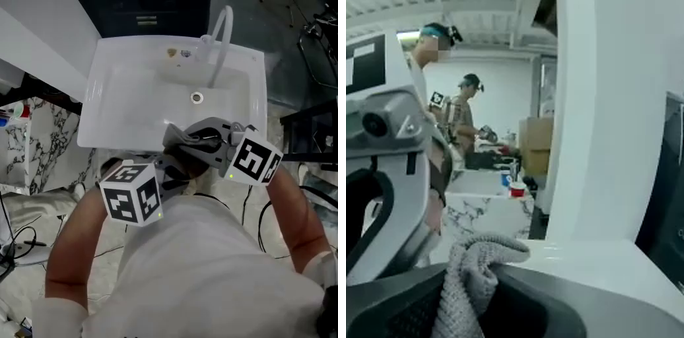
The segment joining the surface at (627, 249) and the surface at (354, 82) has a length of 0.70 m.
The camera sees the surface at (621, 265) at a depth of 0.48 m.
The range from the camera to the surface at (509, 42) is 3.28 m.
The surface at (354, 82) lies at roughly 0.09 m from the camera.
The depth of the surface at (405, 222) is 0.10 m.
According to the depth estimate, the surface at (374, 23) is 2.04 m from the camera.
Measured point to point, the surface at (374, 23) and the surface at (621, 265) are 3.86 m apart.
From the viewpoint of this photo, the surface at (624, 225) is 0.57 m away.
